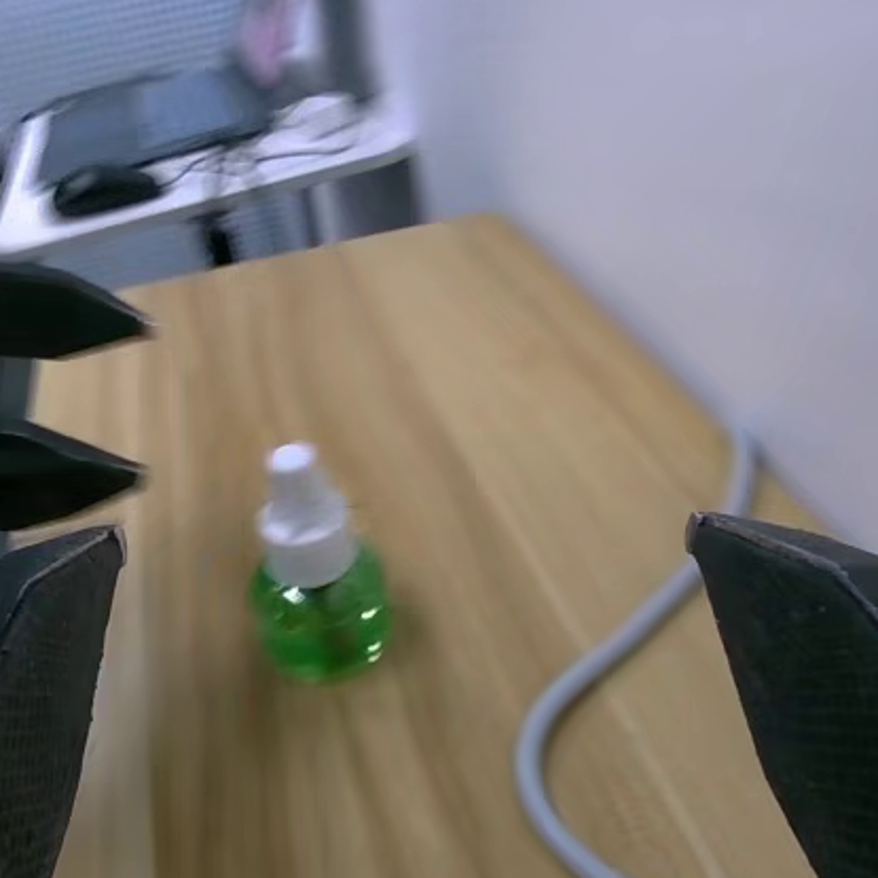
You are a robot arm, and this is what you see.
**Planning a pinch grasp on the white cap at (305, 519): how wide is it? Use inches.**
1.0 inches, roughly.

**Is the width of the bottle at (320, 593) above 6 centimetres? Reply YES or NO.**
NO

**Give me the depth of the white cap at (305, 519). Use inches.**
Around 9.3 inches.

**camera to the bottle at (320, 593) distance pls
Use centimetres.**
The bottle at (320, 593) sits about 25.3 centimetres away.

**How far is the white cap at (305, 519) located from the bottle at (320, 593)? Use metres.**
Best guess: 0.029 metres.

